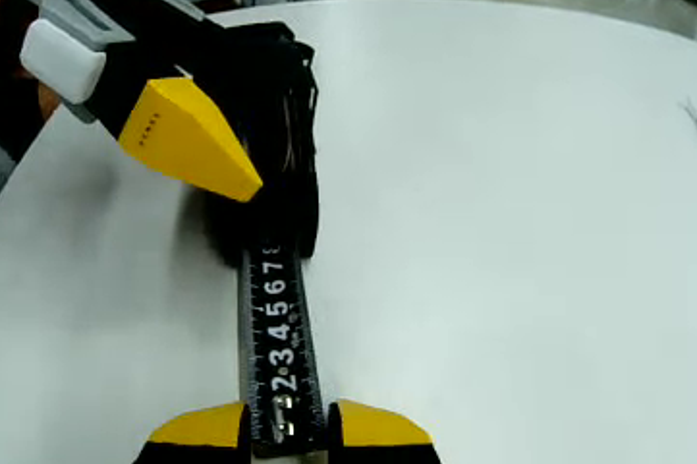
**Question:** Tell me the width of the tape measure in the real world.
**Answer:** The width across the tape measure works out to 0.9 in.

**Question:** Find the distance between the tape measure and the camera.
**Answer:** The camera is separated from the tape measure by 4.4 in.

